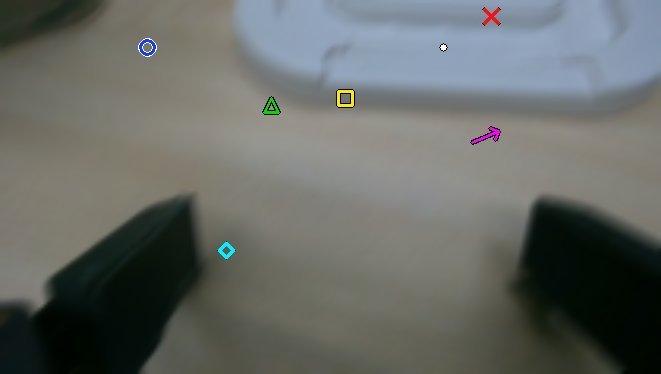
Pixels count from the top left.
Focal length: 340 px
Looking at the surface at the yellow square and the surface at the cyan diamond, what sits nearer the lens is the surface at the cyan diamond.
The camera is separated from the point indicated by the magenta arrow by 11.8cm.
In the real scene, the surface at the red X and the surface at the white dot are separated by 2.3cm, point to point.
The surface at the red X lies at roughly 12.9cm from the camera.
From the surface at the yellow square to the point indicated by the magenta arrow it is 5.5cm.
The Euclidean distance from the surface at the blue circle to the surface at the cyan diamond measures 9.7cm.
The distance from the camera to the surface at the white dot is 12.9cm.
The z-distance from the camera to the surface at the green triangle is 12.4cm.
